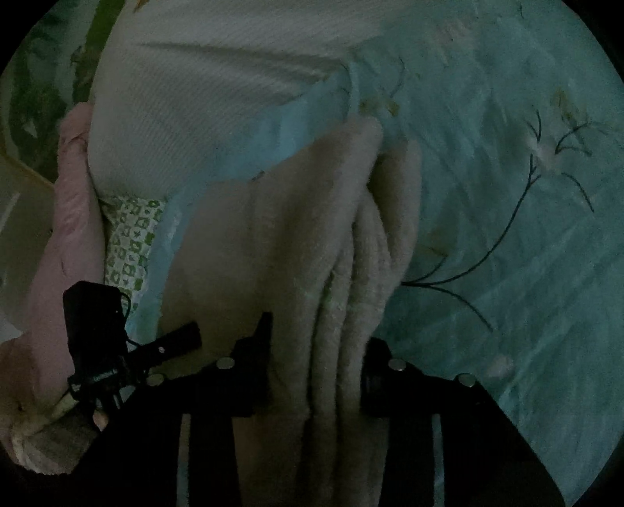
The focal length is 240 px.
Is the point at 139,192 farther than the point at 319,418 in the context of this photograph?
Yes

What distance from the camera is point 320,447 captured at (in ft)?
0.238

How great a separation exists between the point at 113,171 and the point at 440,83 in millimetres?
648

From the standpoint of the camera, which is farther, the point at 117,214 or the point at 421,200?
the point at 117,214

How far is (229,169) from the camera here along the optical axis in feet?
1.186

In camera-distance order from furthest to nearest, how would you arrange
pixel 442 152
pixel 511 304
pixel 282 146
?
pixel 282 146 > pixel 442 152 > pixel 511 304

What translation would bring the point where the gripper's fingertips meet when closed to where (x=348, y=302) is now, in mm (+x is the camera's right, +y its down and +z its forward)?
(15, -18, -30)

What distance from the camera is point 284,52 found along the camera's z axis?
0.245 metres

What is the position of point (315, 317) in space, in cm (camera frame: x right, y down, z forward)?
(0.2, 2.4, 9.5)

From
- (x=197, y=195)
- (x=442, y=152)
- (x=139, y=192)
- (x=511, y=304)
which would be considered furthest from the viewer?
(x=139, y=192)

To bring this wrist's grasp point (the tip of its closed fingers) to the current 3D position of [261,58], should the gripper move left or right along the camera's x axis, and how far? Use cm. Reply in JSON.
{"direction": "left", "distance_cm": 7.2}

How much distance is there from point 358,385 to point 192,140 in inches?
20.12

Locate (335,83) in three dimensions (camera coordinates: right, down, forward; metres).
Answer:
(0.032, -0.219, 0.243)

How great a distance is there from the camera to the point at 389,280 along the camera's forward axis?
0.104 m

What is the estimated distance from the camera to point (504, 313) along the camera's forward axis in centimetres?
7.7

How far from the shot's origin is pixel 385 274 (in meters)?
0.104

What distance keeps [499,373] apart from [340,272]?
85 mm

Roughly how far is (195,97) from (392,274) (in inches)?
17.06

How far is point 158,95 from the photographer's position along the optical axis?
30.8cm

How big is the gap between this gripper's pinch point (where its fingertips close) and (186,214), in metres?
0.376

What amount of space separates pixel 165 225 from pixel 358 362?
564 mm

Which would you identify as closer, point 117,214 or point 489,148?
point 489,148

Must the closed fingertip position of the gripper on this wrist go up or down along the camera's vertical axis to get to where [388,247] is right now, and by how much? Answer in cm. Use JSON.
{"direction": "up", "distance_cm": 4.1}

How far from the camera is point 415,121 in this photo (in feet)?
0.474

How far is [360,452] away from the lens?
6.8 centimetres

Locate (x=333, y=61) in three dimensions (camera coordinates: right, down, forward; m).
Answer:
(0.032, -0.272, 0.249)

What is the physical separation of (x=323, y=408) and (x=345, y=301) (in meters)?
0.045
